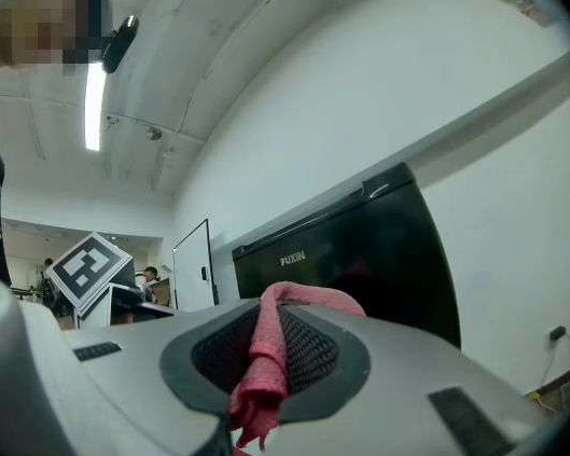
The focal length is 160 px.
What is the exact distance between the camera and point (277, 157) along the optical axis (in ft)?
3.254

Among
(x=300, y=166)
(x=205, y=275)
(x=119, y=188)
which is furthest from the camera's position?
(x=119, y=188)

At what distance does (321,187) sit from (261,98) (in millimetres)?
1075

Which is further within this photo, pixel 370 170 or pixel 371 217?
pixel 370 170

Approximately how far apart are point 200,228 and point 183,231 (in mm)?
1082

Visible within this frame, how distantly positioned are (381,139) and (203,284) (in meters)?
1.537

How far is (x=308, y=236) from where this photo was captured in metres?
0.240

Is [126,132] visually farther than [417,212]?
Yes

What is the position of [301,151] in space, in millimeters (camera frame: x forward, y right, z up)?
(871, 98, 435)

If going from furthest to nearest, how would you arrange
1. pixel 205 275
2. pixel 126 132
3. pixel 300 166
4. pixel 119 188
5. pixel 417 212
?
pixel 119 188, pixel 126 132, pixel 205 275, pixel 300 166, pixel 417 212

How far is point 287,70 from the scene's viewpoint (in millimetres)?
985

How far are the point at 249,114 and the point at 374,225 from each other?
5.044ft

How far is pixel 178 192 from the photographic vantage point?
2571mm

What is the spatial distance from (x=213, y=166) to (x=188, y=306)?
61.40 inches

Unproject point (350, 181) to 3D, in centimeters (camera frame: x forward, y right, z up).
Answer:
(71.7, 30.7, 21.1)

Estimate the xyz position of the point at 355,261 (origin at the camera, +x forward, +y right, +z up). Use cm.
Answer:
(19.9, 8.9, -4.3)

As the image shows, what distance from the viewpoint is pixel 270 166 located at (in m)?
1.021

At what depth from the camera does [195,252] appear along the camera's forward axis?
1.384 metres

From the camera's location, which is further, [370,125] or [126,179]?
[126,179]

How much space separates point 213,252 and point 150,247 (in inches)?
111.86

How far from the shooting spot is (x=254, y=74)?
4.174 ft

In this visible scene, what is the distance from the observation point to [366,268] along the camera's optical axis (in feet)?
0.622

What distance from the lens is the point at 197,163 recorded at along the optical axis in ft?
6.578
